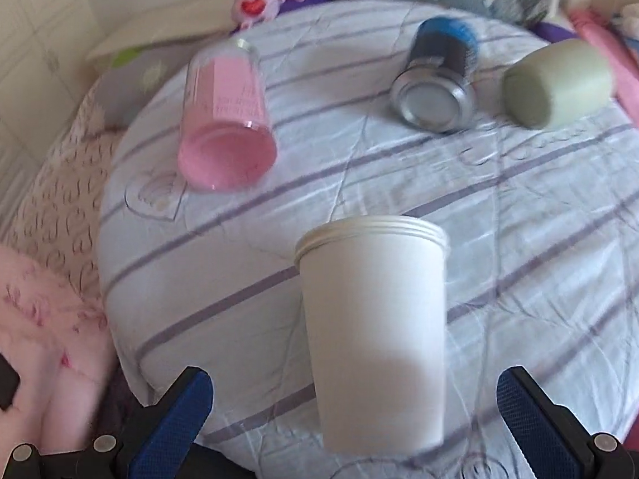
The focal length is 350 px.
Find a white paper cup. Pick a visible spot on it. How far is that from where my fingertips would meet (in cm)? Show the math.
Where the fingertips would meet: at (351, 360), depth ≈ 13.1 cm
White paper cup: at (374, 285), depth ≈ 13.2 cm
Ahead = object depth - fingertip depth = 13.2 - 13.1 = 0.1 cm
Right of the fingertips ≈ 0.9 cm
Down from the fingertips ≈ -2.9 cm
Total distance = √(ahead² + right² + down²) = √(0.1² + 0.9² + (-2.9)²) = 3.0 cm
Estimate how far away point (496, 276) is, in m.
0.194
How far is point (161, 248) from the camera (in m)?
0.211
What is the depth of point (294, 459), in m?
0.161
